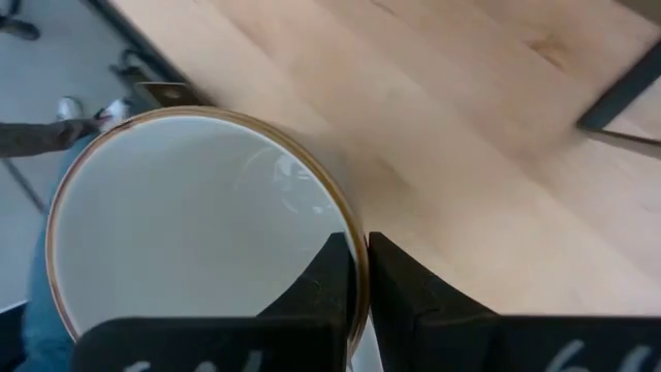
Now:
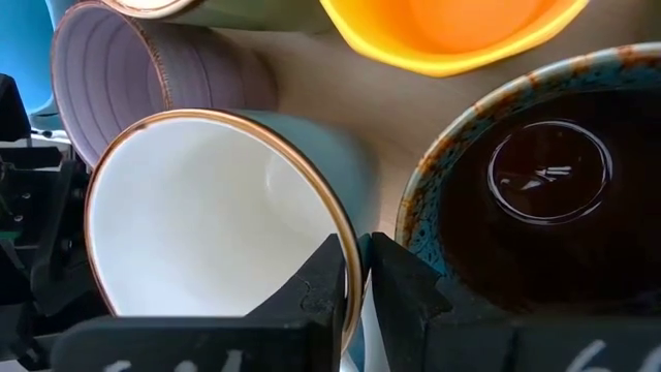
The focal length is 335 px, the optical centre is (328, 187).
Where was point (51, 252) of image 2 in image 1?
moved
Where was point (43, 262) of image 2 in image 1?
moved
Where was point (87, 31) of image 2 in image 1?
out of view
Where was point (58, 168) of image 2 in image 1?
moved
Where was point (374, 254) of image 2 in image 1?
on the gripper
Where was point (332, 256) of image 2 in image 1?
on the gripper
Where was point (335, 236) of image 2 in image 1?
on the gripper
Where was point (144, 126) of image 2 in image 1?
moved
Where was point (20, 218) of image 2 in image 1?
moved
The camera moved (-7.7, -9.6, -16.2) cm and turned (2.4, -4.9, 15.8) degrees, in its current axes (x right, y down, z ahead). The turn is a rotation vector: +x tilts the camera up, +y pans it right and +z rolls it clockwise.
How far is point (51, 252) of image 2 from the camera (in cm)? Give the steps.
Same point in image 1: it moved, so can't triangulate
Depth by eye ~ 13.5 cm
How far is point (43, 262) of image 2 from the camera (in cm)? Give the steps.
Same point in image 1: it moved, so can't triangulate
Depth by eye ~ 13.5 cm
